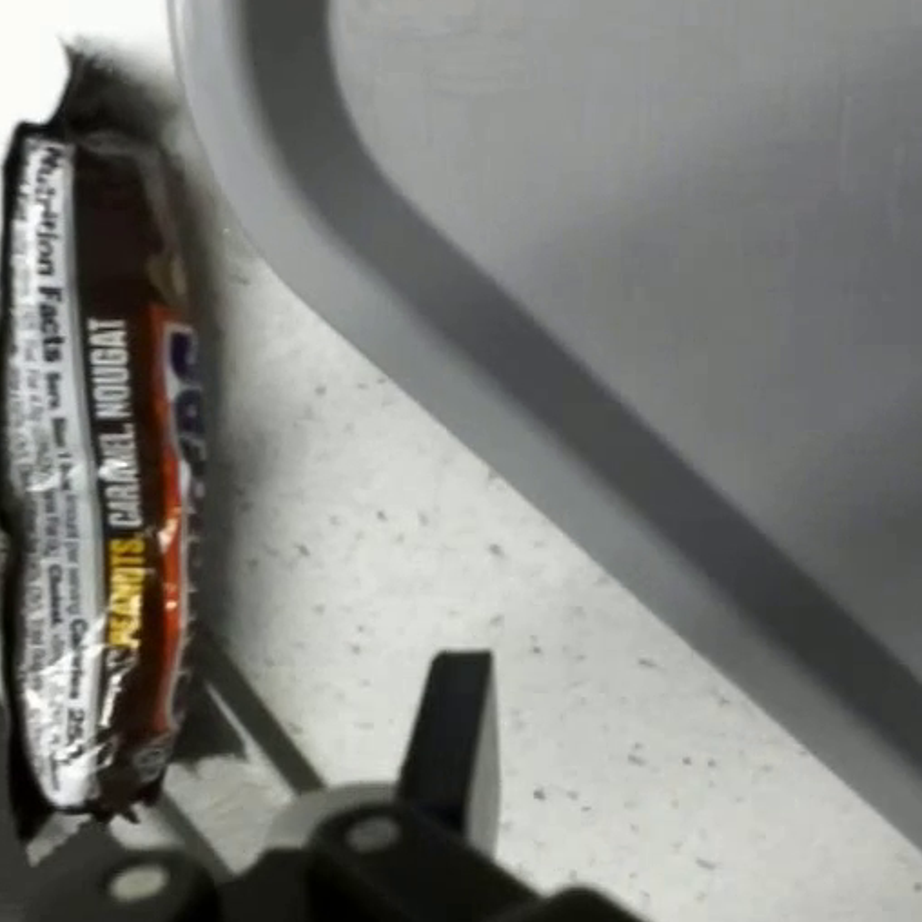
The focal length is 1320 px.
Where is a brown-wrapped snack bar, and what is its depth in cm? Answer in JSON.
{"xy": [95, 414], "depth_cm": 21.3}
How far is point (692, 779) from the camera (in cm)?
26.6
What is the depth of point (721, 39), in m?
0.208
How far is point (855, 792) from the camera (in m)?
0.243
